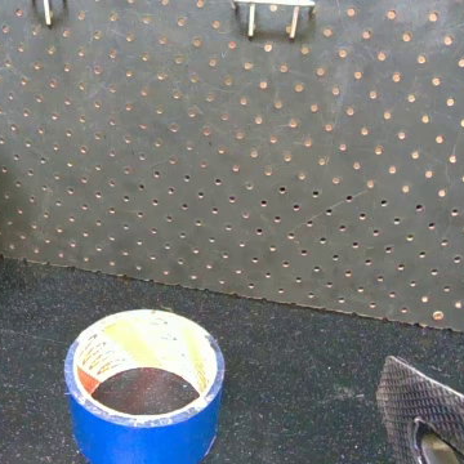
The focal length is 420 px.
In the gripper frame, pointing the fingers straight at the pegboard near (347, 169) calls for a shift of 4.6 inches to the right and 1.3 inches down.
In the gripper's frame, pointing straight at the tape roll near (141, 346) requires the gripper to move down.
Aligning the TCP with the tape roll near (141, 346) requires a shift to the left.
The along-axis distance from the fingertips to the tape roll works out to 5.7 inches.
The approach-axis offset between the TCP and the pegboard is 9.1 inches.
